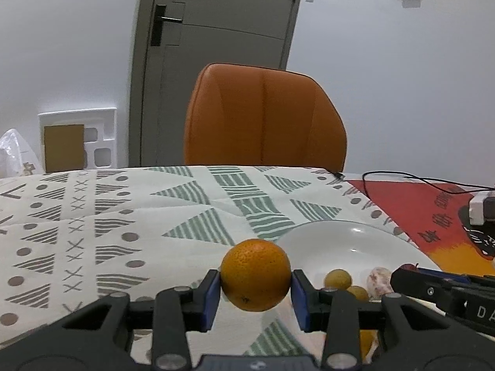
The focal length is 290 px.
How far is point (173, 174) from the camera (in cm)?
43.4
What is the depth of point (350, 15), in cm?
108.4
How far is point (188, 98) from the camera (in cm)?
153.1
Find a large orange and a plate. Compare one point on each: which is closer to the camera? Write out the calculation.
Large orange: at (256, 268), depth ≈ 14.0 cm
Plate: at (317, 247), depth ≈ 30.2 cm
Depths: 14.0 < 30.2
Answer: large orange
